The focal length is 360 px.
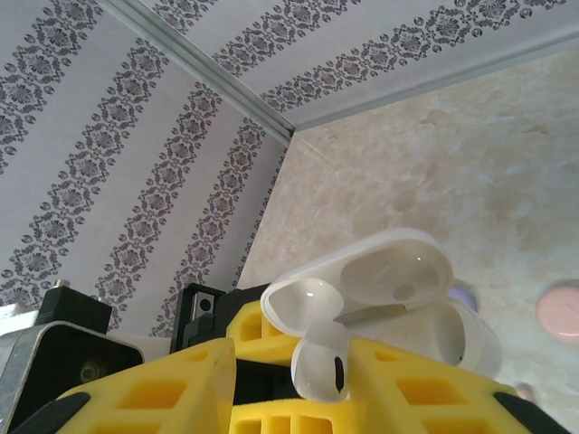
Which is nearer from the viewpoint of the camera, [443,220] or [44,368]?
[44,368]

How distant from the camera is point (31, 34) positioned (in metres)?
0.581

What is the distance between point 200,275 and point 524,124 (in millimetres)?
632

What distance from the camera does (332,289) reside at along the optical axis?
104 mm

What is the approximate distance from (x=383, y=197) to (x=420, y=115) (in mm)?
149

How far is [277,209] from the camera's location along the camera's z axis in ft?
2.471

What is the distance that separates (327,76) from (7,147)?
0.560m

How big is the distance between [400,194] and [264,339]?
444 mm

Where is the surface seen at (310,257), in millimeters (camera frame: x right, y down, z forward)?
(36, 63, 613)

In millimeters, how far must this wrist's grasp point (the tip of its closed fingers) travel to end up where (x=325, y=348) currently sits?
16

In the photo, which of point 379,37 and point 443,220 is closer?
point 443,220

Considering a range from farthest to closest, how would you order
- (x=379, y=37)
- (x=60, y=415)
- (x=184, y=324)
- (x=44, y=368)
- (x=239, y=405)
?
(x=379, y=37)
(x=184, y=324)
(x=239, y=405)
(x=44, y=368)
(x=60, y=415)

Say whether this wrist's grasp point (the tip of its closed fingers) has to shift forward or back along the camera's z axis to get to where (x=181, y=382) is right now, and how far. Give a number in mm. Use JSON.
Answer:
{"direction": "back", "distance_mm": 24}

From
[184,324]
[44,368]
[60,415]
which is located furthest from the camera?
[184,324]

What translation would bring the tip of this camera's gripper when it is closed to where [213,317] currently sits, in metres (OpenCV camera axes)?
(-0.032, 0.004, 0.052)

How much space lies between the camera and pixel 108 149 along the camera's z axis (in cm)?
65.4

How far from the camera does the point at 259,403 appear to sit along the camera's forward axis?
0.116 meters

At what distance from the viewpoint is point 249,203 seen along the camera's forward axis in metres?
0.847

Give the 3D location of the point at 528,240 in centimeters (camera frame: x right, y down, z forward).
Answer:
(25.3, 2.0, 37.4)

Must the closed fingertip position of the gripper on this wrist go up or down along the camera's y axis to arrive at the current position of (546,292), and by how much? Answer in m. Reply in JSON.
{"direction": "down", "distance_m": 0.032}

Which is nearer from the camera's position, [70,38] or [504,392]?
[504,392]

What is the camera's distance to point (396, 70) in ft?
1.995

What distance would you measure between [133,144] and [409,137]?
1.659ft

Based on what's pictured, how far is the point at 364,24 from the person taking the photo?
1.797 feet

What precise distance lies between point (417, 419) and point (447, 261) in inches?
1.62

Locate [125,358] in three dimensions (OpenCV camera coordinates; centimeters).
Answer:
(-5.7, 4.8, 12.3)

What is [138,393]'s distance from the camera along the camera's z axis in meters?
0.070
